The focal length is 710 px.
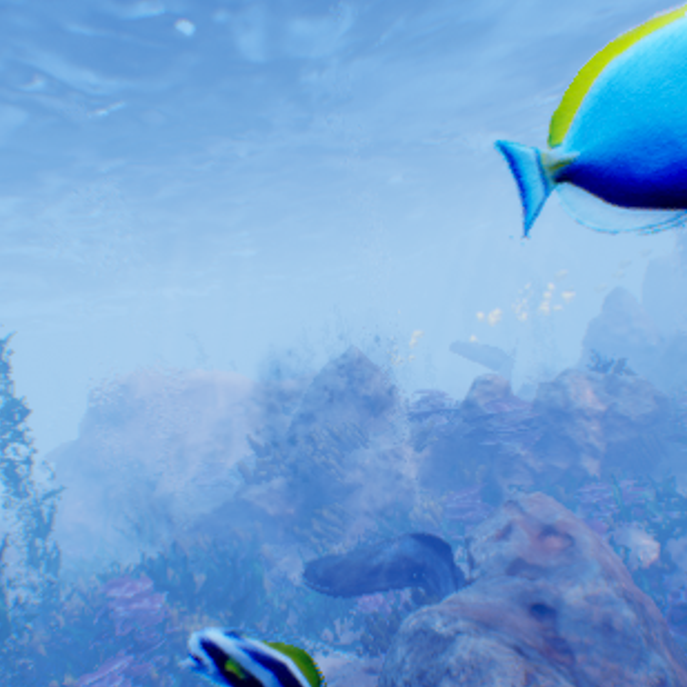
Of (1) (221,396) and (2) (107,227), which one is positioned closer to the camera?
(1) (221,396)

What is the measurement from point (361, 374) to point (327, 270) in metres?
46.8

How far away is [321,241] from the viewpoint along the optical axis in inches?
1923

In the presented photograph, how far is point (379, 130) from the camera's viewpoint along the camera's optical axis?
27953 mm

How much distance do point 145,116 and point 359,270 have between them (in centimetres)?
4569

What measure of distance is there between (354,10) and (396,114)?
8316 millimetres

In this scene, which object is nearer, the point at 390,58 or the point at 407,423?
the point at 407,423

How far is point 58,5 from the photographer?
15946mm

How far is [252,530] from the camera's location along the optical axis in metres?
14.7

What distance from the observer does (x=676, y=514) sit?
38.8ft

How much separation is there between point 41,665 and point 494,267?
51.4 meters

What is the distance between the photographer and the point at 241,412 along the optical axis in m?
24.5

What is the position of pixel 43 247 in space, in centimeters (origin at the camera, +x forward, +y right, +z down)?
(3600, -1443, -437)

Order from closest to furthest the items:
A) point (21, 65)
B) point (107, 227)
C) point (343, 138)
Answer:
point (21, 65) < point (343, 138) < point (107, 227)

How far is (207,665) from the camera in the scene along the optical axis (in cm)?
208

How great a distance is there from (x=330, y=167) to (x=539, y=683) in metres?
28.5

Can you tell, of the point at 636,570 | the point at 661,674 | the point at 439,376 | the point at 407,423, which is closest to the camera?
the point at 661,674

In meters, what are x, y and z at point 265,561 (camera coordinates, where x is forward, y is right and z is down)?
(14.44, -1.60, 4.58)

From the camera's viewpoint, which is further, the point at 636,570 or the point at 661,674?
the point at 636,570

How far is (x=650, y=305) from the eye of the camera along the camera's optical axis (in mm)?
33479

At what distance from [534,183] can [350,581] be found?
868 centimetres

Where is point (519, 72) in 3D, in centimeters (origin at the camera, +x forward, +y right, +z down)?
(2473, 593, -888)

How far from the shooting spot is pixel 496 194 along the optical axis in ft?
146
